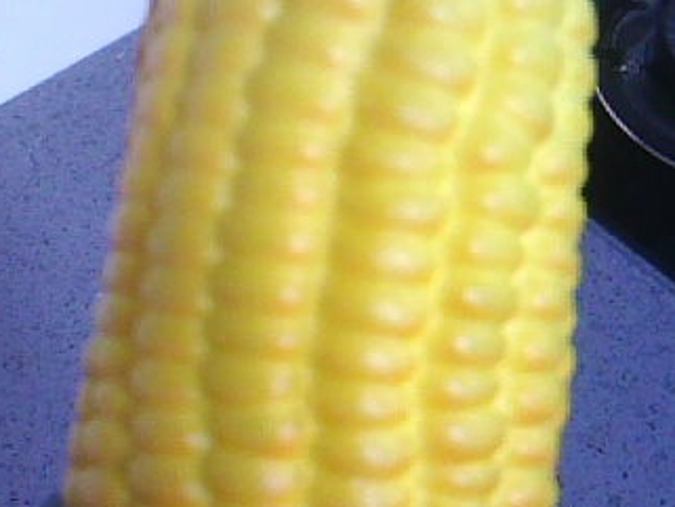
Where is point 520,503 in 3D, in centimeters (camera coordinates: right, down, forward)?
(1.6, 2.2, 9.0)

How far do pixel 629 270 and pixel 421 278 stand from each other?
521 mm

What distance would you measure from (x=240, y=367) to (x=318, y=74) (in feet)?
0.078

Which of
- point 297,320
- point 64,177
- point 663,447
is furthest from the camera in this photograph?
point 64,177

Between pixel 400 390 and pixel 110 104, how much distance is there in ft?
1.826

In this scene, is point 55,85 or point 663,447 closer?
point 663,447

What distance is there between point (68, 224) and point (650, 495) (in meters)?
0.331

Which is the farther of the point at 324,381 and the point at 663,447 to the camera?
the point at 663,447

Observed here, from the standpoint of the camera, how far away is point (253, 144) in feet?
0.268

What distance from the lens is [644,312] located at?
1.853 ft

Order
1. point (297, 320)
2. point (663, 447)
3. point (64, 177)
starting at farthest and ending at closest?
point (64, 177) → point (663, 447) → point (297, 320)

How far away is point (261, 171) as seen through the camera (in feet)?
0.267

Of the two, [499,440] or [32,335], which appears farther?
[32,335]

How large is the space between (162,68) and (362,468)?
0.037 meters

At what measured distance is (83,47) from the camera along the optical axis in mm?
628

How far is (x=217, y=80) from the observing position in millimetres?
83

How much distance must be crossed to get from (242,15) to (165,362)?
0.028 metres

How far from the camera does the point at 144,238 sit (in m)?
0.086

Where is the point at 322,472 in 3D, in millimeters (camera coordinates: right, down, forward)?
(-1, 17, 81)

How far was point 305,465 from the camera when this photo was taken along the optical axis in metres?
0.081

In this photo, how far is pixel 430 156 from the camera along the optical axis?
8.2 centimetres

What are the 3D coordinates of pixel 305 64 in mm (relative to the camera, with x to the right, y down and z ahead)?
(-2, -15, 81)

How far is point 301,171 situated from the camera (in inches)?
3.19
